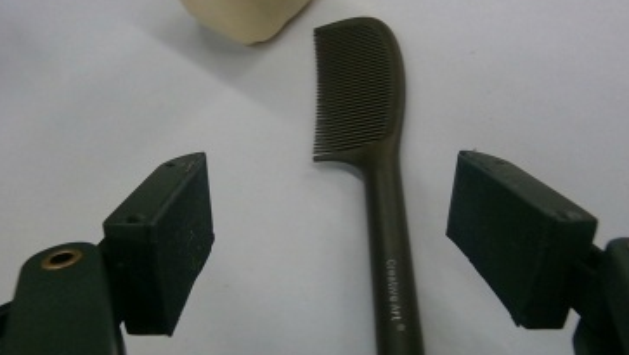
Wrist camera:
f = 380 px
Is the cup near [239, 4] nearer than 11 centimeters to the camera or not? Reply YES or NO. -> NO
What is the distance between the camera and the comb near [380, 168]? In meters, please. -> 0.185 meters
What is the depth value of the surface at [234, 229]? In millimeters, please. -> 201 millimeters
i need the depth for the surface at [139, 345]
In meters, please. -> 0.182 meters
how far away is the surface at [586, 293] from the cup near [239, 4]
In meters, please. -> 0.220 meters
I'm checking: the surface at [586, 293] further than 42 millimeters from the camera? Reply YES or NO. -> YES
